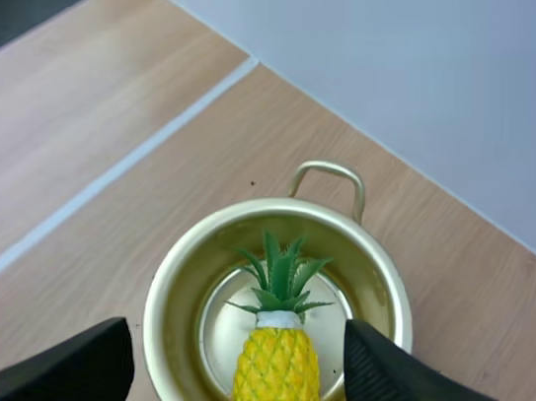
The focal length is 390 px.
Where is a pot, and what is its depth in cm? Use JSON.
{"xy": [195, 335], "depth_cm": 28.5}
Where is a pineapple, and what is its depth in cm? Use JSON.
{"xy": [276, 375], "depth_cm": 23.2}
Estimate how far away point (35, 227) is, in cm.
34.3
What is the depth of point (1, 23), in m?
1.427
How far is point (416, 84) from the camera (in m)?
0.299
